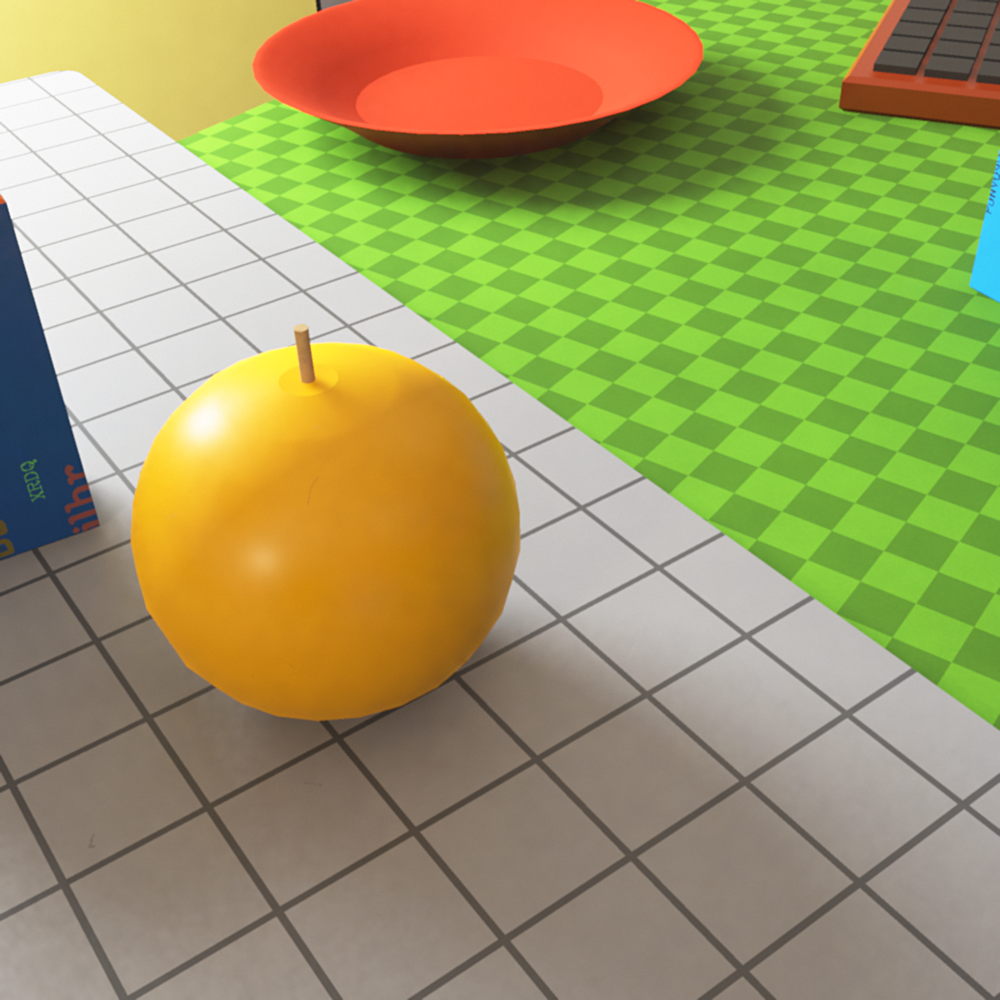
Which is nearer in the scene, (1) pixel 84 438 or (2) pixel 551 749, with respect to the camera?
(2) pixel 551 749

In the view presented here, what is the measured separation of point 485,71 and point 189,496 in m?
0.367

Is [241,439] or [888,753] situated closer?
[241,439]

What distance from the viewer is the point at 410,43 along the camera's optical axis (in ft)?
1.770

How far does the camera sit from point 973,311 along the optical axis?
0.364 metres

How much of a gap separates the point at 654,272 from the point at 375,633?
21.5 centimetres

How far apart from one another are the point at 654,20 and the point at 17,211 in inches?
10.39

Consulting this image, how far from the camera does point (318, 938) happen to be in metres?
0.204

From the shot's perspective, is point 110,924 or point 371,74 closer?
point 110,924

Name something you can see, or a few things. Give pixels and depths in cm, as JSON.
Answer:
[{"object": "plate", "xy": [477, 70], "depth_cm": 52.6}]

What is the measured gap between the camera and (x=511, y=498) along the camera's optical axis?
22.7cm

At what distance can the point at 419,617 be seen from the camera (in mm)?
209

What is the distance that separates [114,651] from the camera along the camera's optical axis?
0.259m

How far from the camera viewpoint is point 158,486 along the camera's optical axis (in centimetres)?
21.2

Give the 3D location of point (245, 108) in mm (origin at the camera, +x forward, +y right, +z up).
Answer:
(1586, -321, 494)

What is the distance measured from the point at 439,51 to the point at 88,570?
340 millimetres

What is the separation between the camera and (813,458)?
0.309 meters

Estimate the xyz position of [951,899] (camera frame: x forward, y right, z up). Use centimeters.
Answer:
(20.7, 7.4, -6.6)
